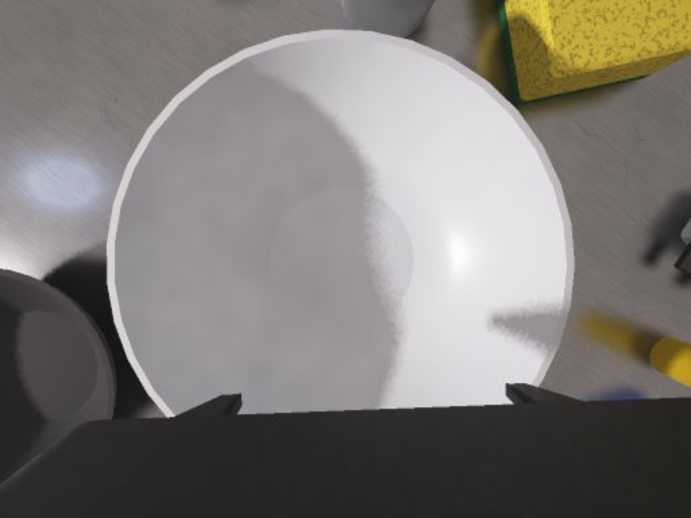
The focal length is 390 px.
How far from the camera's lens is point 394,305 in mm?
206

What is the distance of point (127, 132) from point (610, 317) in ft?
0.910

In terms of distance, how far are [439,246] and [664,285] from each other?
4.89 inches

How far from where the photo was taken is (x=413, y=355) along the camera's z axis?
0.197 metres

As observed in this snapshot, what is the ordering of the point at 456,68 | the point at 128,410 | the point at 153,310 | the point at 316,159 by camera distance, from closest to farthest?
the point at 456,68 → the point at 153,310 → the point at 316,159 → the point at 128,410

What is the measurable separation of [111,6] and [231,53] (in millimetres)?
66

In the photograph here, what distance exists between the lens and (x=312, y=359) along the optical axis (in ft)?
0.668

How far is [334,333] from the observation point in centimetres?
20.8

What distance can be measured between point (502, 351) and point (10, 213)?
0.864ft

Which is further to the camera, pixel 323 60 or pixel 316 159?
pixel 316 159

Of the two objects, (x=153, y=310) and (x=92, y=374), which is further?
(x=92, y=374)

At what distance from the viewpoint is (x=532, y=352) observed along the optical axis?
0.157m

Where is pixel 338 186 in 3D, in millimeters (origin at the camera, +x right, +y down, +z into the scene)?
(-4, -38, 201)

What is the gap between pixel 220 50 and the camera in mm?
200

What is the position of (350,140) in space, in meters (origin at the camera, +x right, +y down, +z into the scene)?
(0.002, -0.058, 0.188)

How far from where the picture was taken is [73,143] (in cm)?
20.6

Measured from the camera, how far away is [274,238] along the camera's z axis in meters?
0.204
